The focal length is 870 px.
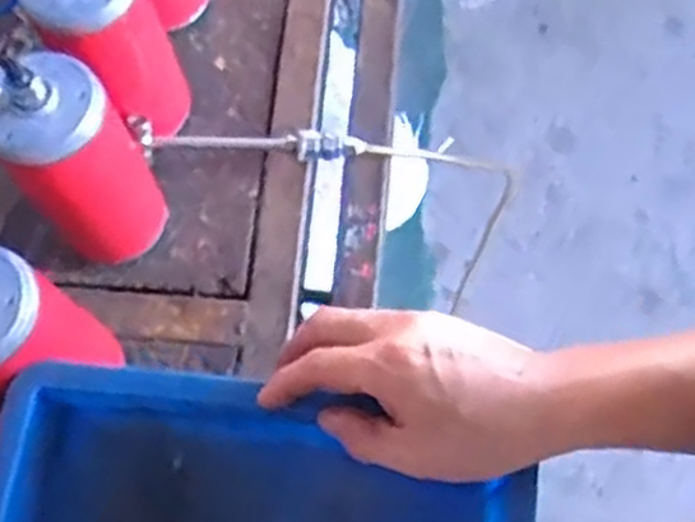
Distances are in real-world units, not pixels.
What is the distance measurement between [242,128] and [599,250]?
3.150 ft

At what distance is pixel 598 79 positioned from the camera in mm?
1581

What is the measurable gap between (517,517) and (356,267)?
0.833 ft

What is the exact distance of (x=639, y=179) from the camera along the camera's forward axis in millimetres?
1530

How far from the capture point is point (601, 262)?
4.957ft

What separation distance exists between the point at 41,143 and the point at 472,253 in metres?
1.054

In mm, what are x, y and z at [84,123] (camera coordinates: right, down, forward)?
(-154, -83, 532)

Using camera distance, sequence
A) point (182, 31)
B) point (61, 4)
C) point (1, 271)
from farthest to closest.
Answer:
point (182, 31)
point (61, 4)
point (1, 271)

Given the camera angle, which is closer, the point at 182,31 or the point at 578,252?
the point at 182,31

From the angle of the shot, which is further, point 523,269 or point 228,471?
point 523,269

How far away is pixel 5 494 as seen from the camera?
0.503 meters

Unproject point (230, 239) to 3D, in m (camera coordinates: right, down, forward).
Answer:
(-0.089, -0.018, 0.687)

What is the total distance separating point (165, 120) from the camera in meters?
0.672

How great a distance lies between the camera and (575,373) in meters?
0.435

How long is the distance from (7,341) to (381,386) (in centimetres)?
20.9

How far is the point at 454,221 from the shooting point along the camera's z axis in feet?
4.918

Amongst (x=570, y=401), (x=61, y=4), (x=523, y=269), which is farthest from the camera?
(x=523, y=269)

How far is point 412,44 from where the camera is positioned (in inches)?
63.74

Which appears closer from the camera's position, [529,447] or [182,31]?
[529,447]

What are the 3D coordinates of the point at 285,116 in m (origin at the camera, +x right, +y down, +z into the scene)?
(-0.051, -0.123, 0.742)

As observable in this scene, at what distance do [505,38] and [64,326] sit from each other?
117.9 cm

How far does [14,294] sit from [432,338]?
232 mm

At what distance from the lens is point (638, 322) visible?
1.495 meters
